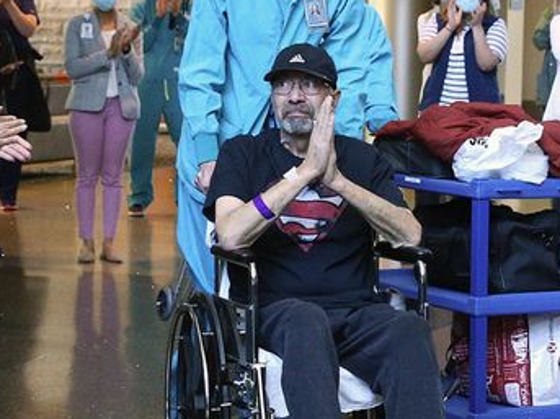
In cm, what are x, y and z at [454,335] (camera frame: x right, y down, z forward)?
(51, 37, 514)

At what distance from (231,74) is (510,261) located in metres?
0.93

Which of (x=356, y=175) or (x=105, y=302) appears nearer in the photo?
(x=356, y=175)

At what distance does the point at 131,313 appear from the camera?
736 cm

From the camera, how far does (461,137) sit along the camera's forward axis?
486 centimetres

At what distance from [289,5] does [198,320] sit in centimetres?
105

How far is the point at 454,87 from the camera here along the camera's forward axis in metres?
8.43

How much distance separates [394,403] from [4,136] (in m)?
1.26

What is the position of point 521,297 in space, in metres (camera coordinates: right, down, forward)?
(0.66, 0.24, 4.84)

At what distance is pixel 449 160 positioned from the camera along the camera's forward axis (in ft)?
16.1

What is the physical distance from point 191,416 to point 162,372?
6.37ft

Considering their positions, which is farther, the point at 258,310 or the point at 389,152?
the point at 389,152

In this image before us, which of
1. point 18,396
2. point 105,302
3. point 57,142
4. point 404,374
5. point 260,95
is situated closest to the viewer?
point 404,374

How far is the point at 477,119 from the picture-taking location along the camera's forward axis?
16.2 feet

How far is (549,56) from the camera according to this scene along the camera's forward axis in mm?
13252

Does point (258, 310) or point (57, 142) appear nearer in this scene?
point (258, 310)

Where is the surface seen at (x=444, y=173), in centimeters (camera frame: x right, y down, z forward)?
(46, -10, 494)

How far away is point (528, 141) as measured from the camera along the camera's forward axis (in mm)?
4770

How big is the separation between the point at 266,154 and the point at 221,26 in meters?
0.55

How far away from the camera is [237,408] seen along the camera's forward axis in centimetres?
395

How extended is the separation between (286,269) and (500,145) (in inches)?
32.8

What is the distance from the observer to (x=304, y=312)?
396cm

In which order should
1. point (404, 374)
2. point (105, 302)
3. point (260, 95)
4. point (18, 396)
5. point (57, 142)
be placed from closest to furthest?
point (404, 374) < point (260, 95) < point (18, 396) < point (105, 302) < point (57, 142)
